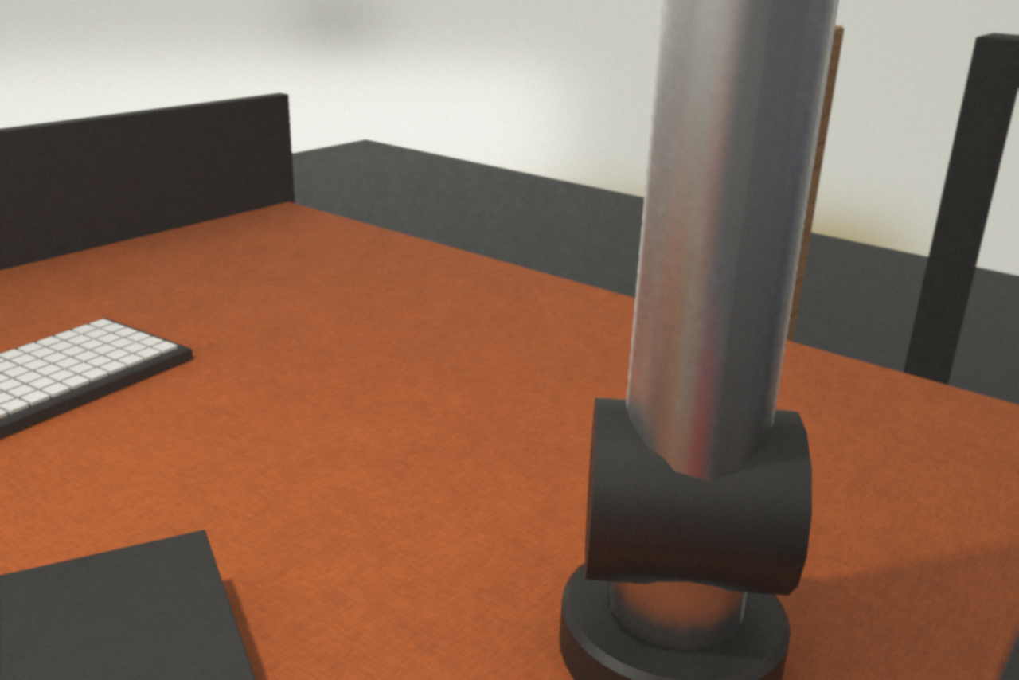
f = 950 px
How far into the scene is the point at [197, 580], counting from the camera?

Around 21.3 in.

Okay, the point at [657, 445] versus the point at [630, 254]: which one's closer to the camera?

The point at [657, 445].

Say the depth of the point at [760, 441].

Around 18.8 in.

